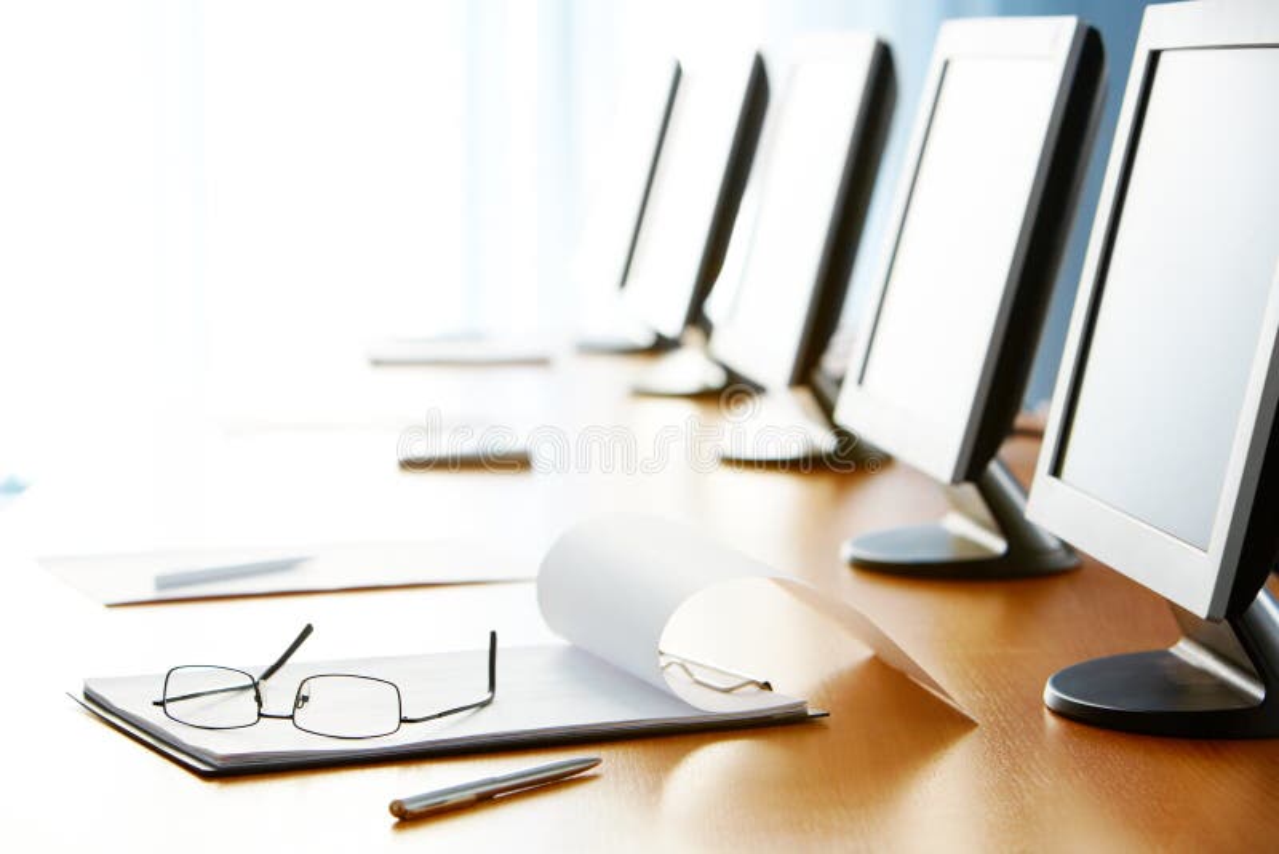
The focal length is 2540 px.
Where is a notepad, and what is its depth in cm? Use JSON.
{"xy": [537, 682], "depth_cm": 125.7}
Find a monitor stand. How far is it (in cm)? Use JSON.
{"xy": [969, 538], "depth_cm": 157.9}
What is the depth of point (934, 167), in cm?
159.8
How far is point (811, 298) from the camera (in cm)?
175.3
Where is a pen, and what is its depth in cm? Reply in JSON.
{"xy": [486, 789], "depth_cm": 112.1}
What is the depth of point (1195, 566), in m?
1.16
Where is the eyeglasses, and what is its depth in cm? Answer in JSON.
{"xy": [309, 701], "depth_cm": 121.8}
